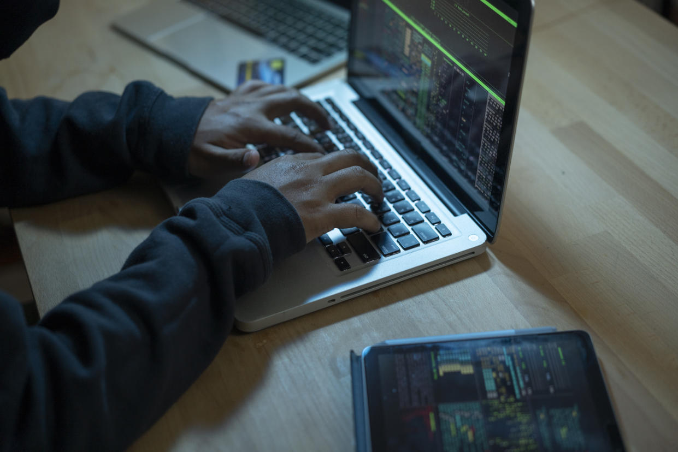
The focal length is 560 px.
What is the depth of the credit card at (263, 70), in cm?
98.8
